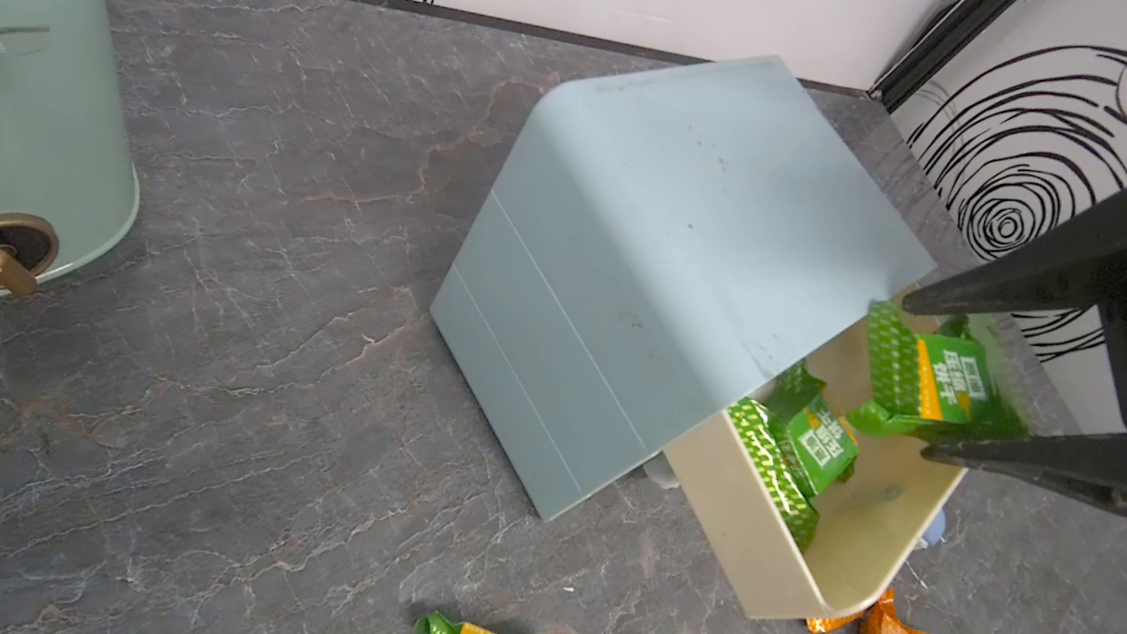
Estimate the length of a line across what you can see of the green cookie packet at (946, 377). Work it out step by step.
True size ≈ 4.2 cm
Edges: (934, 437), (956, 334)
Size in pixels = √((956 − 934)² + (437 − 334)²) = 105 px
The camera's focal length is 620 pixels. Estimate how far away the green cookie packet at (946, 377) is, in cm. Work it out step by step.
Depth = focal length × true size ÷ size in pixels = 620 × 4.2 ÷ 105 = 24.8 cm
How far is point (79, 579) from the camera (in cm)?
24.7
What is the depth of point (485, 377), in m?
0.33
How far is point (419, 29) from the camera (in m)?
0.48
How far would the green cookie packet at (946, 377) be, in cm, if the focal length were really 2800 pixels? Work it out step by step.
Depth = focal length × true size ÷ size in pixels = 2800 × 4.2 ÷ 105 = 112.0 cm
